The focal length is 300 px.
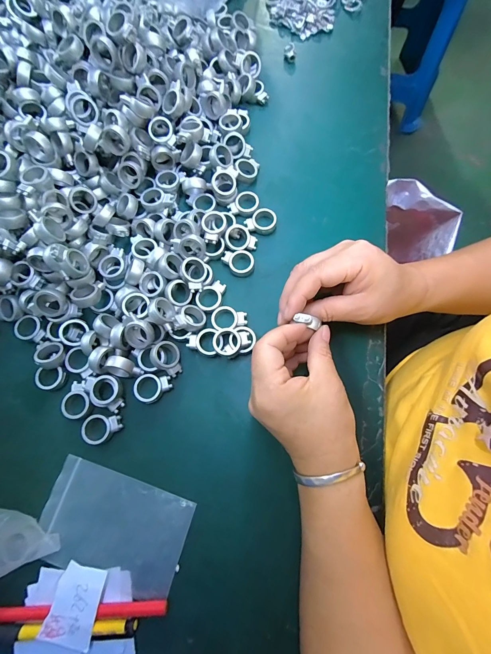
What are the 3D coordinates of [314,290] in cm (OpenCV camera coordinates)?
(5.4, -2.8, 23.2)

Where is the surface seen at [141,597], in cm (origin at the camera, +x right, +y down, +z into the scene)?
(-8.3, 21.5, 23.6)

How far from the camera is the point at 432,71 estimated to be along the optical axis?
1015mm

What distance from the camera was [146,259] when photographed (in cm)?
29.3

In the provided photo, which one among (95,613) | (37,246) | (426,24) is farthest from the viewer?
(426,24)

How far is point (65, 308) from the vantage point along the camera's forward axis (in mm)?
284

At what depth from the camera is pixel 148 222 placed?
304mm

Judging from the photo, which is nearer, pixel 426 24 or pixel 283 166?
pixel 283 166

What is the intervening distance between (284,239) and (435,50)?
117.8 cm

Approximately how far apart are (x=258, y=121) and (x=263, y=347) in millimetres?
301

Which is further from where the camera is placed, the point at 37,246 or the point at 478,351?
the point at 37,246

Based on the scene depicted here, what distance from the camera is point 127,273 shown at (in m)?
0.29

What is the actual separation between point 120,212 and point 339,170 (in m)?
0.25

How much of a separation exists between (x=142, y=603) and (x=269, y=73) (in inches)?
22.42

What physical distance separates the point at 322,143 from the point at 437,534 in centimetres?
38.4

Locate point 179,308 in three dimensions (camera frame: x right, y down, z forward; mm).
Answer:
(-65, -18, 290)

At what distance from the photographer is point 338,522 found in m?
0.19

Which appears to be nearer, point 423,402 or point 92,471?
point 423,402

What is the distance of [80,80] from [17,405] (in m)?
0.34

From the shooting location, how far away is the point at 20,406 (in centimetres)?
28.2

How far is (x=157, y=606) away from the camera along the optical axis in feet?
0.76

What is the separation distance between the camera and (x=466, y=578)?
0.468 feet

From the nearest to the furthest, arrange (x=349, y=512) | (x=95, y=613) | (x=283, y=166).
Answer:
(x=349, y=512)
(x=95, y=613)
(x=283, y=166)
